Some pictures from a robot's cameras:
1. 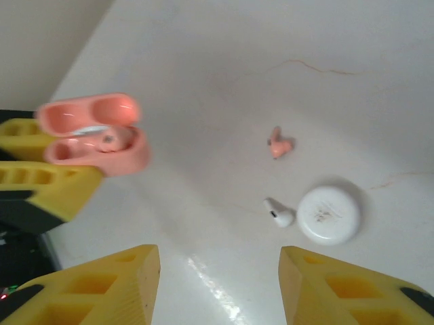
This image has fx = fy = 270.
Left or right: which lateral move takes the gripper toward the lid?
left

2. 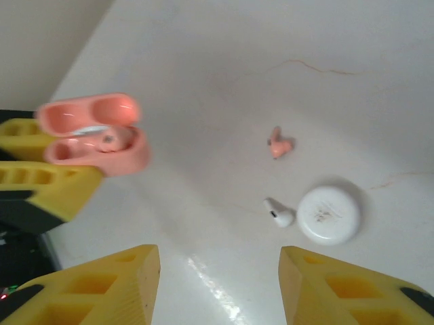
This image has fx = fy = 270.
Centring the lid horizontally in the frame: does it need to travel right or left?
right

